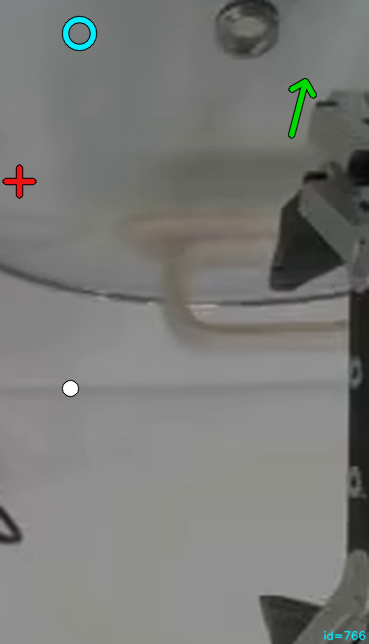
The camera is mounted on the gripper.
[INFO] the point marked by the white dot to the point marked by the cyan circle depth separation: 398 millimetres
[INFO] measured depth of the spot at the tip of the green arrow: 237 millimetres
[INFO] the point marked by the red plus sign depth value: 275 millimetres
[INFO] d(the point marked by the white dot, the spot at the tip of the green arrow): 410 millimetres
